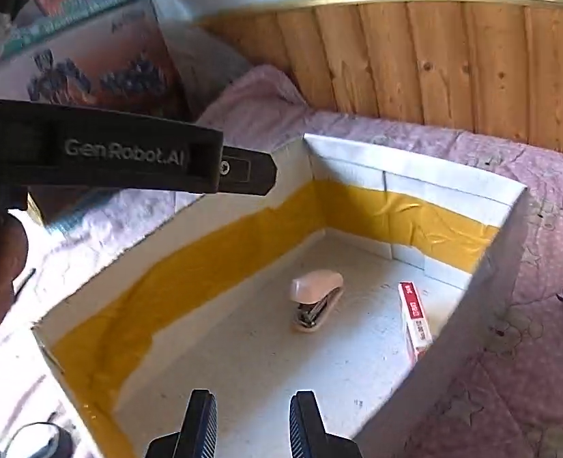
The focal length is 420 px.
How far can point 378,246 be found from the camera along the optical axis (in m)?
0.41

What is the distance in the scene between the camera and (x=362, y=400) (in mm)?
291

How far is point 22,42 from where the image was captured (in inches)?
24.72

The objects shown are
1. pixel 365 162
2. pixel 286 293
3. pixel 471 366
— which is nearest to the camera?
pixel 471 366

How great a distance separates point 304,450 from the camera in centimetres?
8.7

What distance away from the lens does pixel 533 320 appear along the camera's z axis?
310 mm

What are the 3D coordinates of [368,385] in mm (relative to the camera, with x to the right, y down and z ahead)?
(68, 117, 300)

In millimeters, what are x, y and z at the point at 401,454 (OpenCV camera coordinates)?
(83, 147, 243)

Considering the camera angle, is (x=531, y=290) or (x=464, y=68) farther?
(x=464, y=68)

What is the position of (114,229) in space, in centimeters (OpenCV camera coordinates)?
(-25.7, -0.4, 61.9)

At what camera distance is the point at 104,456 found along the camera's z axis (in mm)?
172

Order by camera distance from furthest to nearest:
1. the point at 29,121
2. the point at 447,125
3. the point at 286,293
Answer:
the point at 447,125
the point at 286,293
the point at 29,121

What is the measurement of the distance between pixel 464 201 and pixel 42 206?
28.48 inches

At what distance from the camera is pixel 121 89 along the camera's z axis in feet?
2.70

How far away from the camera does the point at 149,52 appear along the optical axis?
849 millimetres

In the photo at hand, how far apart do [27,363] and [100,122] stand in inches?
17.74

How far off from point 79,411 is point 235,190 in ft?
0.53

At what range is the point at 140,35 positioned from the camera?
818 mm

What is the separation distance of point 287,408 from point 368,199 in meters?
0.20

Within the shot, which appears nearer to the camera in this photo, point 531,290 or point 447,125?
point 531,290

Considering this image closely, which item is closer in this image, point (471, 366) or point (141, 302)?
point (471, 366)

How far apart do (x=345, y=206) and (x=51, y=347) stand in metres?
0.30

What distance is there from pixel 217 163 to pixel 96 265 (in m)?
0.51
